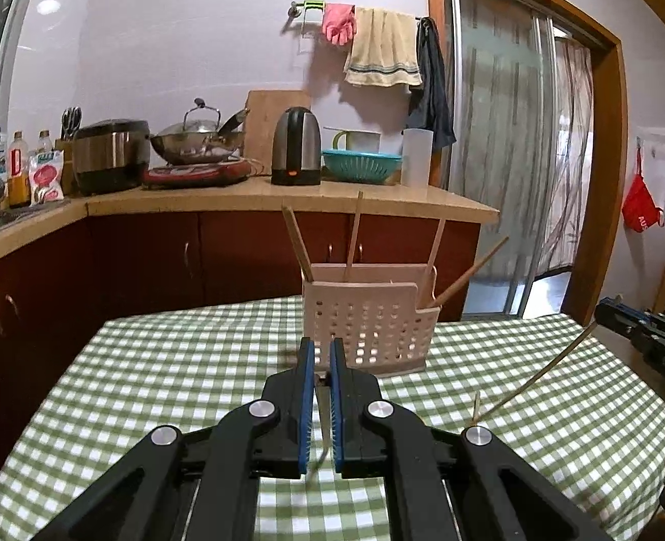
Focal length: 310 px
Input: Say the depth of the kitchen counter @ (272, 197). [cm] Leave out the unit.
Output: 69.9
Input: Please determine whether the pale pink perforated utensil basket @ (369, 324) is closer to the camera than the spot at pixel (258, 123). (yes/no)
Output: Yes
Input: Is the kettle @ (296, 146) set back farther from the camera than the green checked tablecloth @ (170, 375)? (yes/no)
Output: Yes
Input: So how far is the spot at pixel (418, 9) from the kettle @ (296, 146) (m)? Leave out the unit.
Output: 0.962
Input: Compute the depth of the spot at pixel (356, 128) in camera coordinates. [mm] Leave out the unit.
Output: 1188
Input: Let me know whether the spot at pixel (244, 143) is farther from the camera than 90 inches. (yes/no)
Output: No
